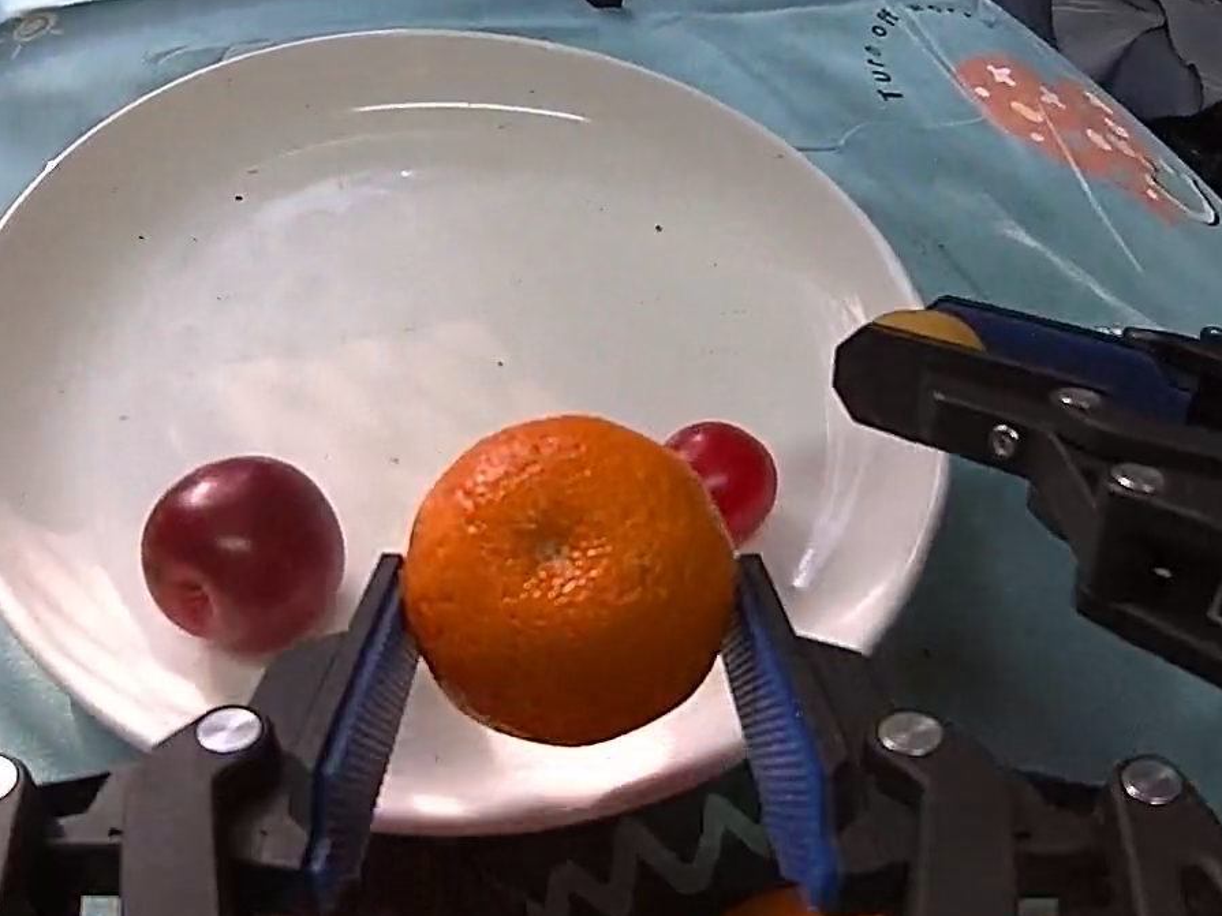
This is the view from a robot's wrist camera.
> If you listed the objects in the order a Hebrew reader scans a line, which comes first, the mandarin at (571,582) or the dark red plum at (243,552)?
the mandarin
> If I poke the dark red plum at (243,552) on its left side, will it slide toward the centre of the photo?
yes
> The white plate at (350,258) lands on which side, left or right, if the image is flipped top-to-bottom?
left
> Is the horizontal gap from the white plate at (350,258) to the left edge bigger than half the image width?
no
